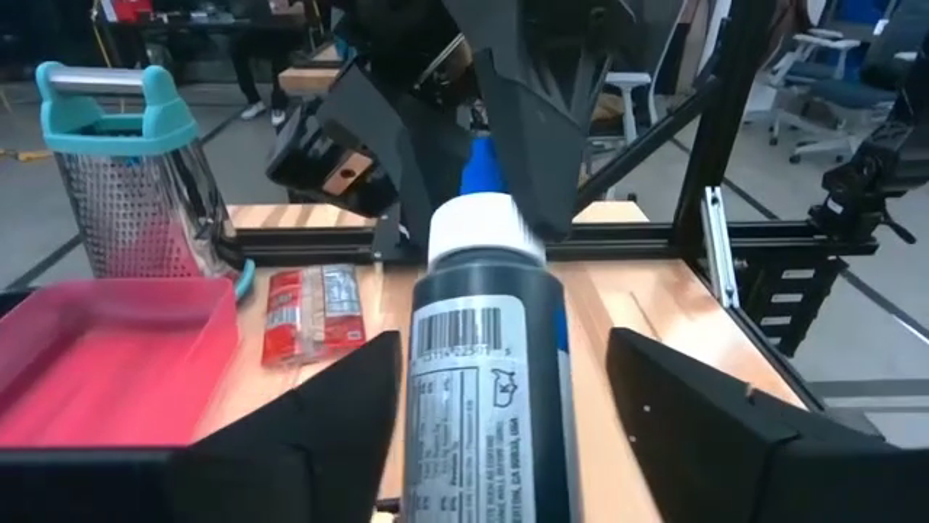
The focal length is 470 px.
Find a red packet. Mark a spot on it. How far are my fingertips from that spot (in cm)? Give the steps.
Where the fingertips would meet: pixel (511, 349), depth ≈ 11.0 cm
Red packet: pixel (314, 308), depth ≈ 52.9 cm
Ahead = object depth - fingertip depth = 52.9 - 11.0 = 41.9 cm
Right of the fingertips ≈ -18.3 cm
Down from the fingertips ≈ 2.8 cm
Total distance = √(ahead² + right² + down²) = √(41.9² + (-18.3)² + 2.8²) = 45.8 cm
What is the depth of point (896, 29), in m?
3.17
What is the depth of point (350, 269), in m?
0.60
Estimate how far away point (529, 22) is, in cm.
12.8
